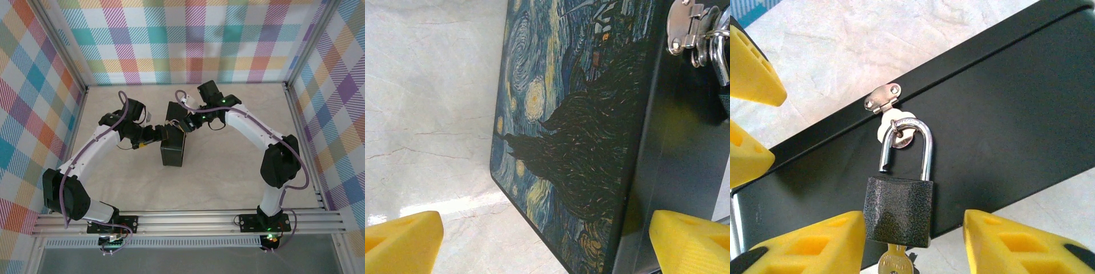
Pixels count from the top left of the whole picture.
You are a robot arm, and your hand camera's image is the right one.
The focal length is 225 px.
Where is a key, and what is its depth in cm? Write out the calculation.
Pixel: (892, 263)
Edge pixels: (880, 258), (909, 258)
Size in pixels = 909 − 880 = 29 px
Real size ≈ 1.3 cm
Depth = focal length × real size / size in pixels = 225 × 1.3 / 29 = 10.1 cm
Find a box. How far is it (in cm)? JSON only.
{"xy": [1004, 114], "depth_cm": 11.2}
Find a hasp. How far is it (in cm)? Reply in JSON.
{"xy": [883, 98], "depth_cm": 12.4}
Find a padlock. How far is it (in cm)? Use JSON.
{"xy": [899, 208], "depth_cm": 9.3}
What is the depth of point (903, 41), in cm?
35.8
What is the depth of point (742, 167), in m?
0.107
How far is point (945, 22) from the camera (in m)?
0.346
